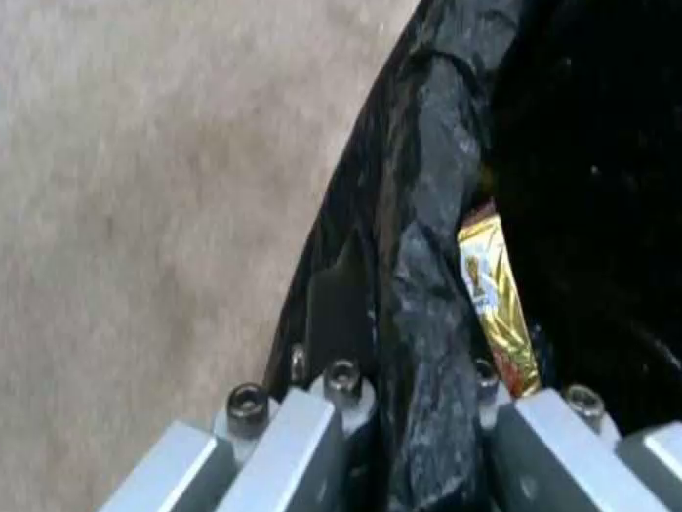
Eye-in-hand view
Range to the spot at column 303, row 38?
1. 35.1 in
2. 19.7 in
2
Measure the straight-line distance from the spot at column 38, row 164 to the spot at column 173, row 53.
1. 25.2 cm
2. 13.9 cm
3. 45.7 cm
2
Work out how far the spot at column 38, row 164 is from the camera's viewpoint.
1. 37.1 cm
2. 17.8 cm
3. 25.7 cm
1
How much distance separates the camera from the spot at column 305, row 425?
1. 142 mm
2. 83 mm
2
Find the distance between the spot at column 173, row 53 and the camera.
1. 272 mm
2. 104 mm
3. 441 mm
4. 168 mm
3
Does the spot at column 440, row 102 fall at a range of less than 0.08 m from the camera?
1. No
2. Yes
1
